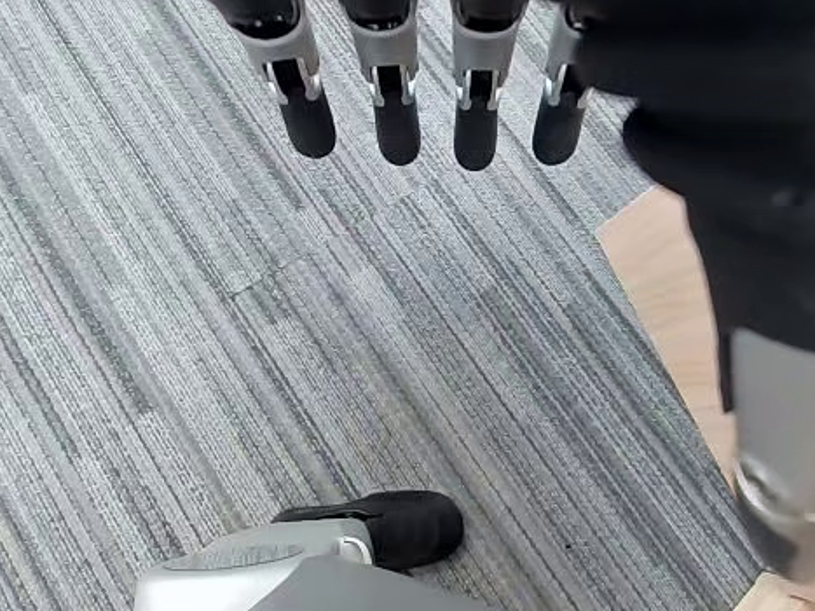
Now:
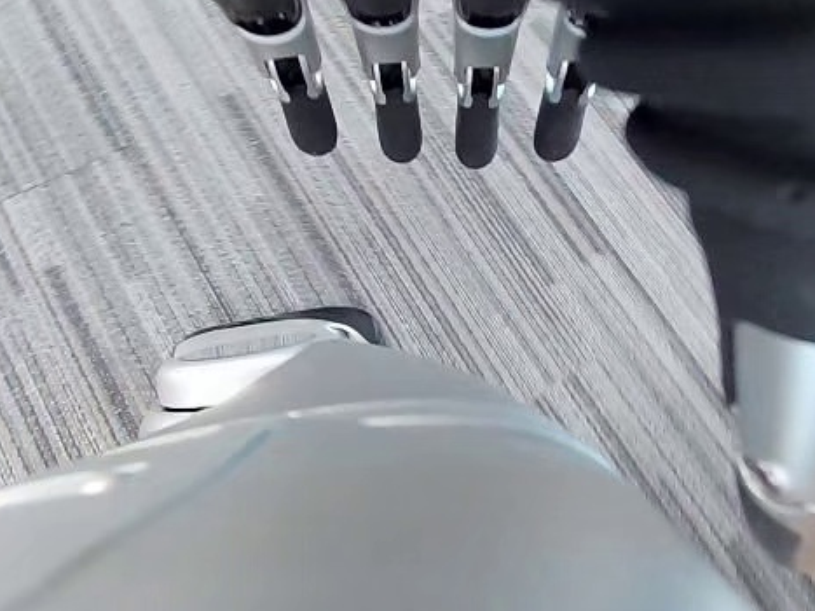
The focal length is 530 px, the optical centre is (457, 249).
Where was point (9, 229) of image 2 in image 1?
out of view
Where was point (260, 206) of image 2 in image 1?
[149, 38]
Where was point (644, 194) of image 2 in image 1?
hidden
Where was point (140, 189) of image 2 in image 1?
[37, 20]
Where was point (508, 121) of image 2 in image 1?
out of view
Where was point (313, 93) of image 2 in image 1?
on the gripper
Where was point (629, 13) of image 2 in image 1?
on the gripper
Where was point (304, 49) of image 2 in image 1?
on the gripper
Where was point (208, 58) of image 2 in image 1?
out of view
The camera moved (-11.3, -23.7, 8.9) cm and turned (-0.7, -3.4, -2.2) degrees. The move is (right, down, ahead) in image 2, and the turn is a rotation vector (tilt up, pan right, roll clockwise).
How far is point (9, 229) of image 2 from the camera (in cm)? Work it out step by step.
Same point in image 1: out of view, so can't triangulate
Estimated depth ≈ 54.3 cm
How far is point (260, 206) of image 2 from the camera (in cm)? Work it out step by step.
Same point in image 1: (149, 38)
Lens distortion: small
With the camera's turn undone = (149, 38) rotated by (0.7, 3.4, 2.2) degrees = (196, 26)
Parallax in y = 26 - 206 = -180 px
Pixels from centre = 26 - 249 = -223 px
Depth = (focal length · move down - pixels from centre · move ahead) / parallax = (530 · (-23.7) - (-223) · 8.9) / (-180) = (-12561 - (-1984.7)) / (-180) = -10576.3 / (-180) = 58.8 cm
